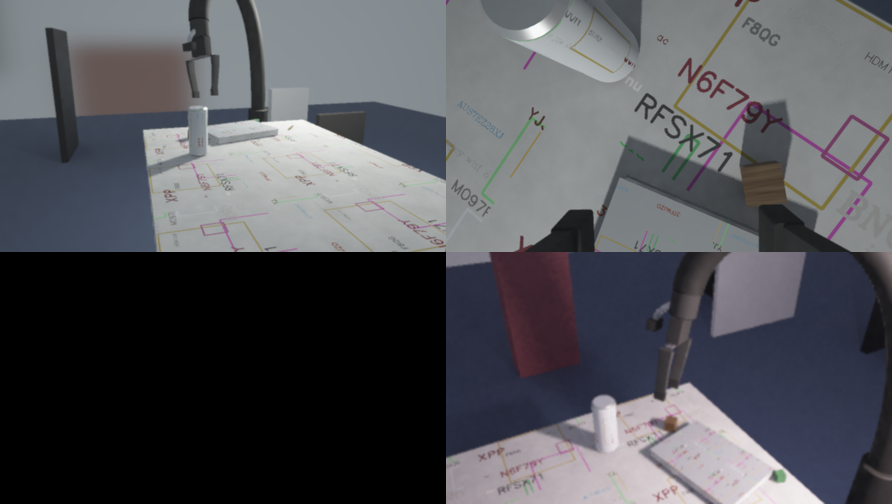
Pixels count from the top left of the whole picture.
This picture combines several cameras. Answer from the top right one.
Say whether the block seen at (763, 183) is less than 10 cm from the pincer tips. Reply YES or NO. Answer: NO
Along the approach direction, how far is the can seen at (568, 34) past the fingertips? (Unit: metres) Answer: 0.047 m
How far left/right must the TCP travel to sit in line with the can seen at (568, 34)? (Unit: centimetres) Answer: left 5.7 cm
